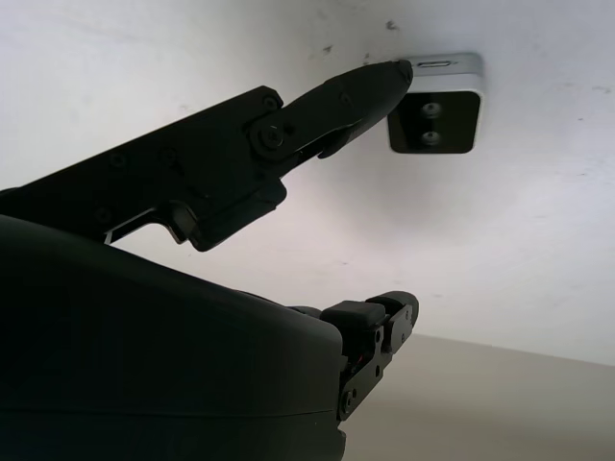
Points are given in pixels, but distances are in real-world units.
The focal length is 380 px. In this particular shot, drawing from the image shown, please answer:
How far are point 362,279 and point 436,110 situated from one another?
0.958 feet

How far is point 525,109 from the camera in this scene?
0.180 m

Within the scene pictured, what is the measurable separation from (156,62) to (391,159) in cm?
14.7

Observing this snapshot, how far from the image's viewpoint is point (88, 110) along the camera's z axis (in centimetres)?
26.2

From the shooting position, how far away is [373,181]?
26.1cm

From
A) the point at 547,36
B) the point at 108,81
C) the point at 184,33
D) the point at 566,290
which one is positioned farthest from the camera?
the point at 566,290

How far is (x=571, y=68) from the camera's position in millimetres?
156

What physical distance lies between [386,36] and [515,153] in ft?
0.327

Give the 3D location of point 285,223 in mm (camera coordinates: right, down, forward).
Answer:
(-28, -7, 350)

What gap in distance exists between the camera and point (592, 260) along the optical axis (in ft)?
0.947

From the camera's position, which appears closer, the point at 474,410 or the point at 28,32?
the point at 28,32

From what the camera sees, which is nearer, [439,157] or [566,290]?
[439,157]

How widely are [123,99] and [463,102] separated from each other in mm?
206

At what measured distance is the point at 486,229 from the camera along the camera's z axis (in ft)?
0.928

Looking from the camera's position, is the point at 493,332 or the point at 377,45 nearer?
the point at 377,45

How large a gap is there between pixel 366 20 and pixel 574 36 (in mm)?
81

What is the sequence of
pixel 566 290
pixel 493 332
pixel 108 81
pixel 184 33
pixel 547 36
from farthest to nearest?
pixel 493 332 > pixel 566 290 > pixel 108 81 > pixel 184 33 > pixel 547 36

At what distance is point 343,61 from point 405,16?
0.036m

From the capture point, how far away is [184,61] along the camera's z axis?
0.202m

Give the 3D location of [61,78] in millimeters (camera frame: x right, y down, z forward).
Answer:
(-161, -97, 237)

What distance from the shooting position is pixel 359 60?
17.6 centimetres

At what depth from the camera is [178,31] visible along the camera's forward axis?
0.185 meters

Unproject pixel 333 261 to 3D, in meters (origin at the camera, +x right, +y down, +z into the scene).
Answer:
(0.019, 0.033, 0.409)
